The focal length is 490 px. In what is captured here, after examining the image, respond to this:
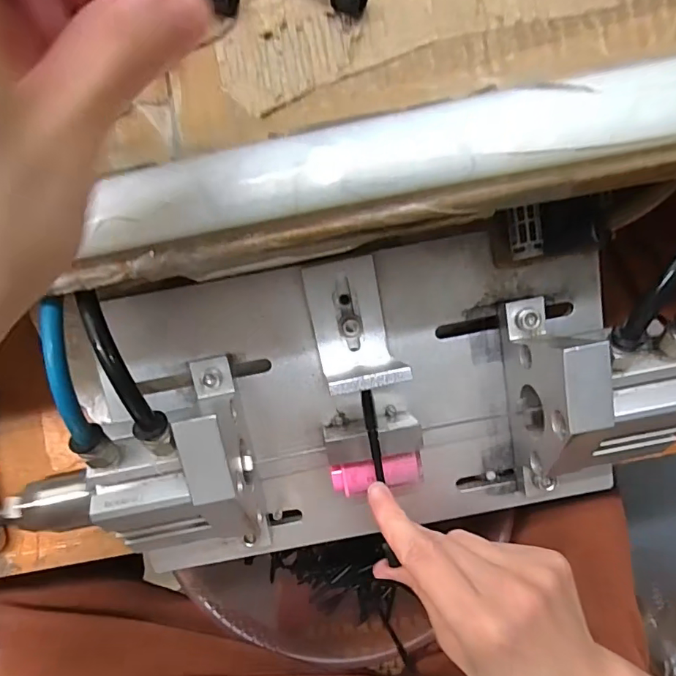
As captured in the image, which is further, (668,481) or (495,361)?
(668,481)

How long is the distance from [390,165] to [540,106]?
0.053 m

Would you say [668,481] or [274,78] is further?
[668,481]

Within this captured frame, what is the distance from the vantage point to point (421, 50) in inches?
7.89

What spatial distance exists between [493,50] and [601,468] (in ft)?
0.733

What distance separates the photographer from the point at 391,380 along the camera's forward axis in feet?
0.690

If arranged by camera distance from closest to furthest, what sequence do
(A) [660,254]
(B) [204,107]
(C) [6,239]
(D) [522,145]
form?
1. (C) [6,239]
2. (D) [522,145]
3. (B) [204,107]
4. (A) [660,254]

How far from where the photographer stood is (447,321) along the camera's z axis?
0.889 ft

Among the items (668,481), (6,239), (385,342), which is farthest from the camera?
(668,481)

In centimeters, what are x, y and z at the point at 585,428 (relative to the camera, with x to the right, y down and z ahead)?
(10.6, 4.0, 20.8)

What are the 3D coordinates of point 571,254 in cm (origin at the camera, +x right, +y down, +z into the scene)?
(12.5, -4.2, 27.5)

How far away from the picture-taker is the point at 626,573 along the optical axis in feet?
1.342

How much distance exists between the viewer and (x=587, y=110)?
17.7cm

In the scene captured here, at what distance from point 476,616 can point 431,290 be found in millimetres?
161

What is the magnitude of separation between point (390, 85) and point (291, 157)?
0.052 metres

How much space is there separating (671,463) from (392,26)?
1333mm

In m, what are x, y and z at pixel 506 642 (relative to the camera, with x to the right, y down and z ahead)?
(0.067, 0.121, 0.179)

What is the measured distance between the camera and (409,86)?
0.196 m

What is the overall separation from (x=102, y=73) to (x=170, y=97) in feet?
0.313

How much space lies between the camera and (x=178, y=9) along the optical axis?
4.98 inches

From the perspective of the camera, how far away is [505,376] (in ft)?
0.900

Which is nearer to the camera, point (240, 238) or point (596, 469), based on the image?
point (240, 238)

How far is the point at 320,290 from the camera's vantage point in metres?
0.261
